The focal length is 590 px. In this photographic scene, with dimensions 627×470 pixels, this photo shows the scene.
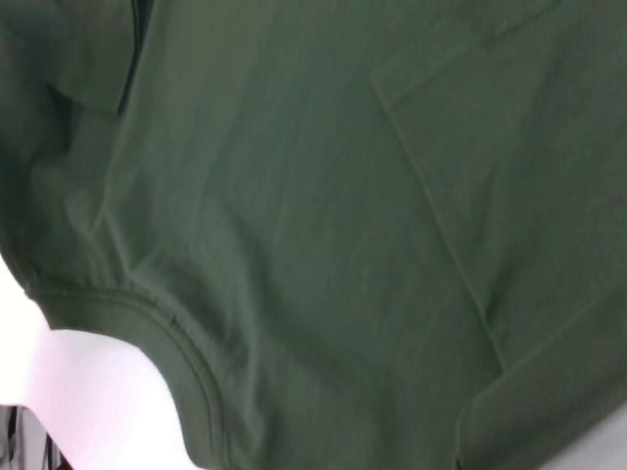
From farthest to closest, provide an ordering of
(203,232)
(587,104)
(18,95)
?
1. (18,95)
2. (203,232)
3. (587,104)

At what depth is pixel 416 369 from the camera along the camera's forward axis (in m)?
0.230

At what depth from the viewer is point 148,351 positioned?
32.7 centimetres

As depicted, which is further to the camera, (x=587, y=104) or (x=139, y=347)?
(x=139, y=347)

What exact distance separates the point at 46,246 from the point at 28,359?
7.8cm

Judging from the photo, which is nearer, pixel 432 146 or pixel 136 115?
pixel 432 146

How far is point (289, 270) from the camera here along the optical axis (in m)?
0.275

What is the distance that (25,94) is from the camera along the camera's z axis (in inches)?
15.92

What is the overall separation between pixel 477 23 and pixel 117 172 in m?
0.235

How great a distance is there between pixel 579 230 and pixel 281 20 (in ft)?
0.604

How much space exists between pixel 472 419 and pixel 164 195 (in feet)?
0.694

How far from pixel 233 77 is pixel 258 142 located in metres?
0.044

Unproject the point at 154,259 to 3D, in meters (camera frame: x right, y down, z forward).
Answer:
(-0.093, 0.013, 0.335)

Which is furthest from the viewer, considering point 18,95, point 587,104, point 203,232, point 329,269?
point 18,95

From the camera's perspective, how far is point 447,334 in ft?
0.736

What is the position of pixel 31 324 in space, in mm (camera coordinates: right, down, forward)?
(-195, 59, 406)

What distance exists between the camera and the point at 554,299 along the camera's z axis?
0.666ft

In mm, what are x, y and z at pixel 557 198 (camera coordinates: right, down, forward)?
(83, -13, 208)

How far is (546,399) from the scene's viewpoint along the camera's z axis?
198 millimetres

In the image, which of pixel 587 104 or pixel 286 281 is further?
pixel 286 281

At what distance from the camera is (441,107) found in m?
0.241

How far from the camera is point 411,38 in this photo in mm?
255

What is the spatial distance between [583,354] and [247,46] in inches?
8.83
